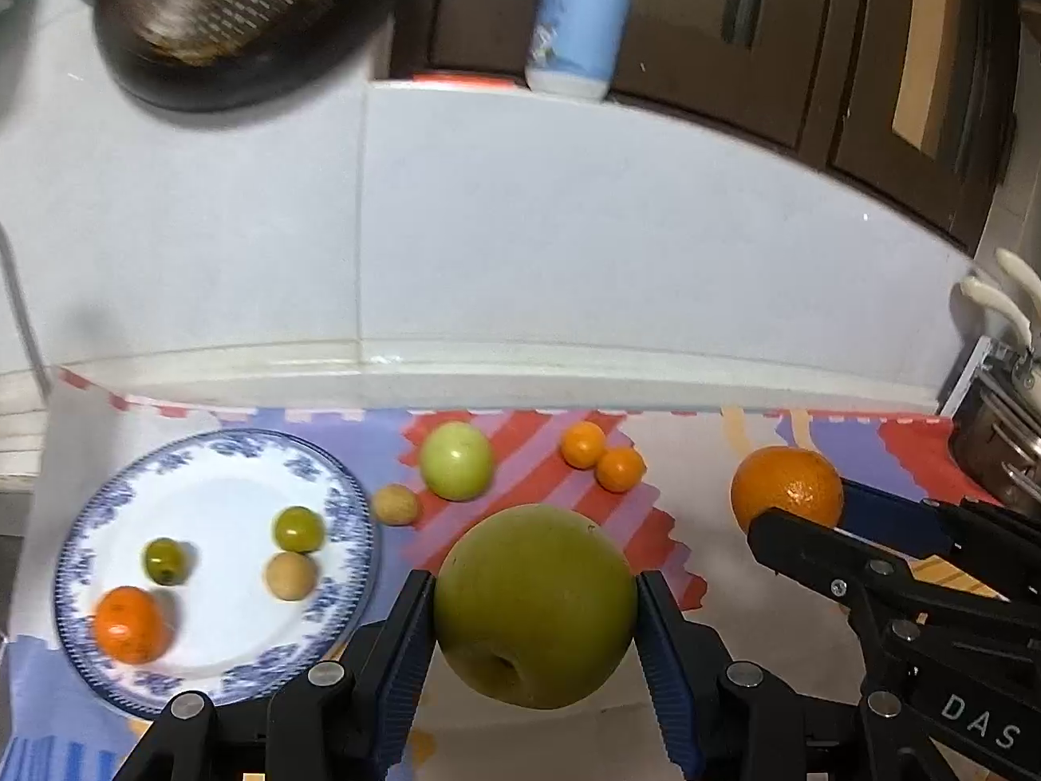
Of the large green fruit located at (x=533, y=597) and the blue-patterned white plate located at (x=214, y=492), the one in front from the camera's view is the large green fruit.
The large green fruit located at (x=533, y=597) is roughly 45 mm across.
